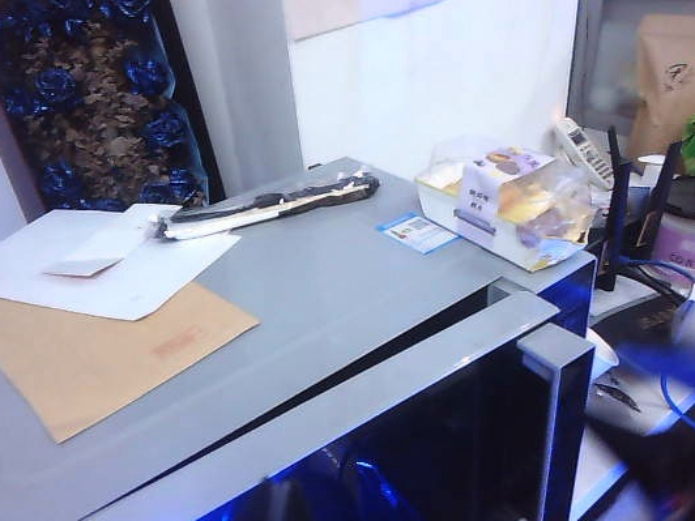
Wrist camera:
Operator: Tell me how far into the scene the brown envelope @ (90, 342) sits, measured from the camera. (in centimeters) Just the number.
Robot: 40.9
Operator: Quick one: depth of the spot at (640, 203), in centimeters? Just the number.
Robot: 86.6
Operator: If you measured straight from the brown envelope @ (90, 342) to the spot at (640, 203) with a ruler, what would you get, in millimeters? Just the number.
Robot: 767
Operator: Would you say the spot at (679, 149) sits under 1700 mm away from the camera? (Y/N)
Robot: Y
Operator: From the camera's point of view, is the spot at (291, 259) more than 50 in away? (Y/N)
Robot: N
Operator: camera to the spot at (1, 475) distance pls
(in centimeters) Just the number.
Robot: 31.7
